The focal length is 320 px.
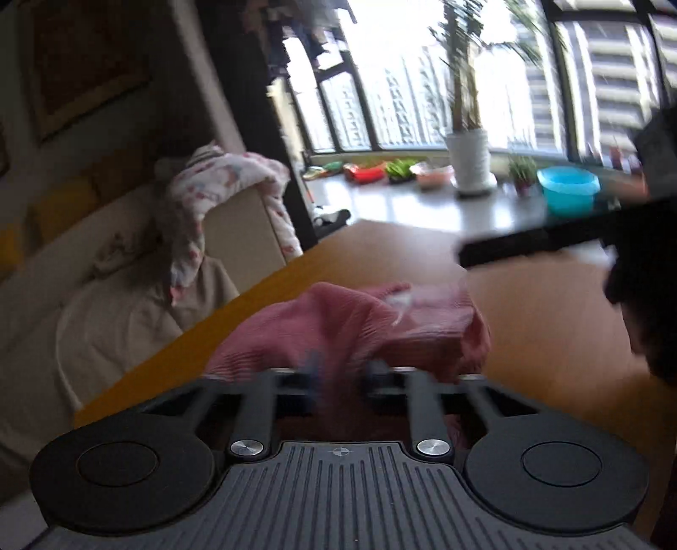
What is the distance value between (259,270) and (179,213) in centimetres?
31.3

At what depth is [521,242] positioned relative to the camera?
140mm

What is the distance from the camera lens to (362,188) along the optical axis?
2608mm

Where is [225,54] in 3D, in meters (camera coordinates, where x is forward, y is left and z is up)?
(1.052, 0.503, 0.979)

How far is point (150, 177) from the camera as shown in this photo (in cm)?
126.5

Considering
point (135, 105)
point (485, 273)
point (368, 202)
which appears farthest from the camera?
point (368, 202)

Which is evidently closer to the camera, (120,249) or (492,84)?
(120,249)

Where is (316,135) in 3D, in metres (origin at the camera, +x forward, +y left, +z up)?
(3.659, 0.316, 1.802)

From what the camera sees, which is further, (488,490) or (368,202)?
(368,202)

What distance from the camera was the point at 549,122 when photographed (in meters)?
1.51

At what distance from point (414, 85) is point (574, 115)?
1317 millimetres

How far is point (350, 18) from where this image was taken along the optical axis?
1.75 metres

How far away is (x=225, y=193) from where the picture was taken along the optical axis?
2.639 feet

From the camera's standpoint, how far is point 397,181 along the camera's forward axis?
2.50m

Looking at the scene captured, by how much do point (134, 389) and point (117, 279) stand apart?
87.2 cm

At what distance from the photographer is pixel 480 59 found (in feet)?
5.00

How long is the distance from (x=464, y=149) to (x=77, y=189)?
7.061ft

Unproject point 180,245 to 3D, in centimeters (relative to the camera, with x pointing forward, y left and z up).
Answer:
(79.4, 44.7, 9.6)

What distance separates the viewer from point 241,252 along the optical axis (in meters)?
0.91

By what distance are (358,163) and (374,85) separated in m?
0.87

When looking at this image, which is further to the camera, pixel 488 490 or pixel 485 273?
pixel 485 273

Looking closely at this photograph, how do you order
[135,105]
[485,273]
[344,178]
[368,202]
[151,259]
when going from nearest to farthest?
[485,273], [151,259], [135,105], [368,202], [344,178]

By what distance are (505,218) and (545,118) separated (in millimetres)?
822
